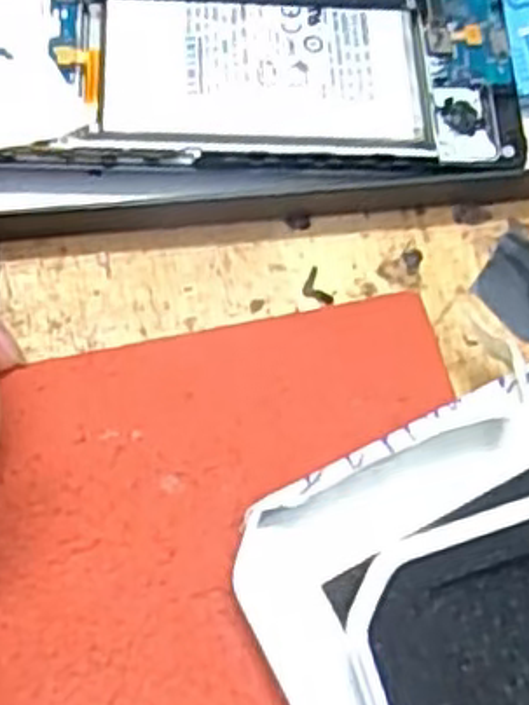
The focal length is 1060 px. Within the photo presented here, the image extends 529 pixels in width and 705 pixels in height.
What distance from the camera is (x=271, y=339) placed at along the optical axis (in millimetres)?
236

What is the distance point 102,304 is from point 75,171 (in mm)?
31

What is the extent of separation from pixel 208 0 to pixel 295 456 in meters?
0.11

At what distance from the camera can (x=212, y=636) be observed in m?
0.21

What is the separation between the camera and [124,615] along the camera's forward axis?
0.695ft

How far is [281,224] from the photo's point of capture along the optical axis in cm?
24.7

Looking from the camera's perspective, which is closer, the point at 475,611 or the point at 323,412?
the point at 475,611

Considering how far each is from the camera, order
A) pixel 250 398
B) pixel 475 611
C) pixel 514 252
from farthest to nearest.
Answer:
pixel 514 252 > pixel 250 398 > pixel 475 611

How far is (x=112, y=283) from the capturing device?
23.8 cm

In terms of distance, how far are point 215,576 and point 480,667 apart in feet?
0.17

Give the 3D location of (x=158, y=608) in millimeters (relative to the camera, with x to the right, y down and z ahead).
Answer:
(-21, 49, 213)

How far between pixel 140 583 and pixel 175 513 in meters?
0.01

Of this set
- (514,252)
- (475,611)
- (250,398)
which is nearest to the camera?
(475,611)

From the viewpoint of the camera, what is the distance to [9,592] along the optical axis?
0.21 meters

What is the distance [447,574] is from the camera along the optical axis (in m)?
0.20

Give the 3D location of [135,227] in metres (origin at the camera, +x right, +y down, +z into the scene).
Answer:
(-0.029, -0.029, 0.237)

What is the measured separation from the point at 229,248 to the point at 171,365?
3.3cm

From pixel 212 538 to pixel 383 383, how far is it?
50 mm

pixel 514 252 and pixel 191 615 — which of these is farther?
pixel 514 252

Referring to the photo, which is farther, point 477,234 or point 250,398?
point 477,234

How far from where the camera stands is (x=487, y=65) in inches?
9.88

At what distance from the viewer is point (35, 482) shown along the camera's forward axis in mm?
217

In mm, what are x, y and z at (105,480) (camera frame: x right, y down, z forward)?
(-33, 26, 219)
